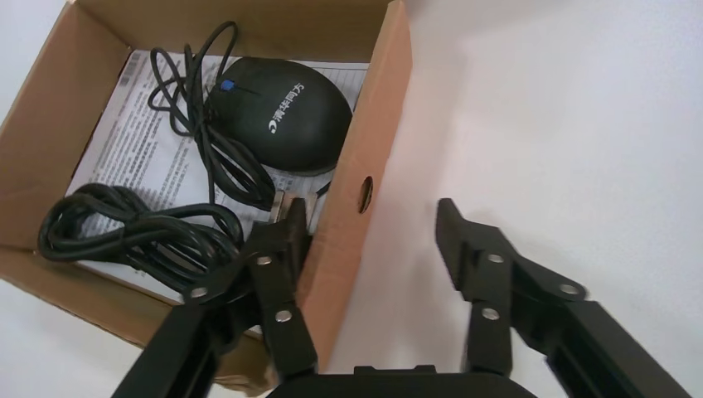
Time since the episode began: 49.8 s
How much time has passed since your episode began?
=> 49.8 s
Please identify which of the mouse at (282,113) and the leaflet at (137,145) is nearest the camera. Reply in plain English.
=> For the mouse at (282,113) versus the leaflet at (137,145), closer to the camera is the mouse.
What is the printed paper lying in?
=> The cardboard box
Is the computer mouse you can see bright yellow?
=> No, the computer mouse is black.
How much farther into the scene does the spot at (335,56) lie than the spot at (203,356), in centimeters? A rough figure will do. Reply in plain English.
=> The offset in depth of the spot at (335,56) relative to the spot at (203,356) is 13 centimeters.
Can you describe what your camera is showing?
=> An open cardboard box holding a black mouse, coiled black cables and a printed sheet sits on a white surface, with one of my black gripper fingers reaching into the box and the other outside it.
